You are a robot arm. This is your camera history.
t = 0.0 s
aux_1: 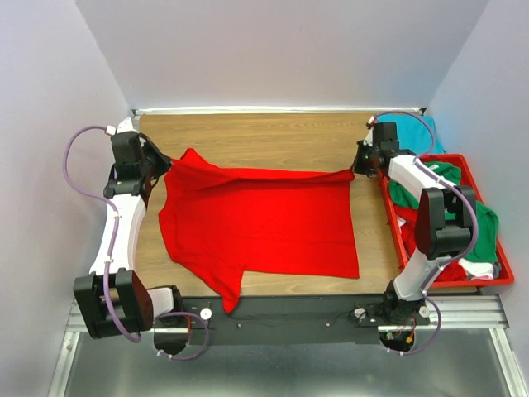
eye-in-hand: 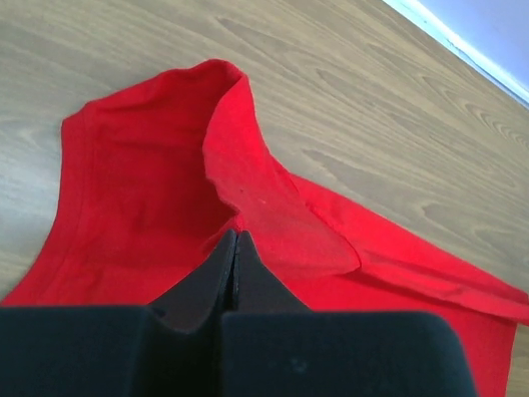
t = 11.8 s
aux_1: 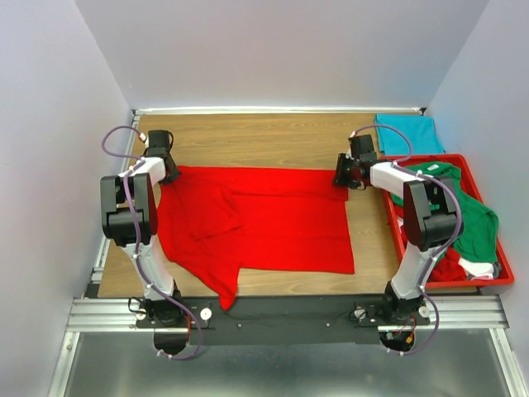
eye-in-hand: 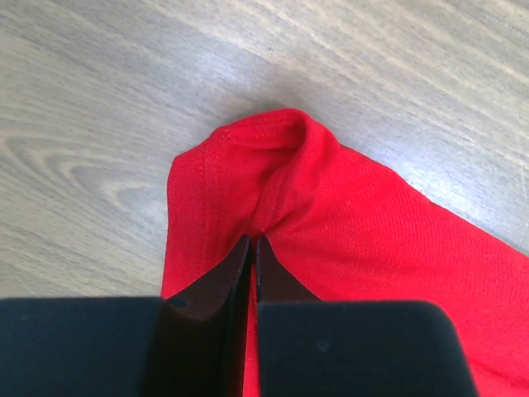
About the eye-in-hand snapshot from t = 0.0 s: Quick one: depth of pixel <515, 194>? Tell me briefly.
Maybe 60.4 cm.
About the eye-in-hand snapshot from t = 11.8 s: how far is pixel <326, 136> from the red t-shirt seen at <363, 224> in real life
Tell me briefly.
About 4.3 cm, straight-line.
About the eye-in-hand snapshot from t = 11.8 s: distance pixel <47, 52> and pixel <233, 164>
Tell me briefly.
8.8 cm
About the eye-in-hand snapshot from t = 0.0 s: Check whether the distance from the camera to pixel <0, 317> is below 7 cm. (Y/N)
Y
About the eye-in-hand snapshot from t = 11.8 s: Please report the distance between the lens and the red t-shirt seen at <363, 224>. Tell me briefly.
About 14.6 cm.
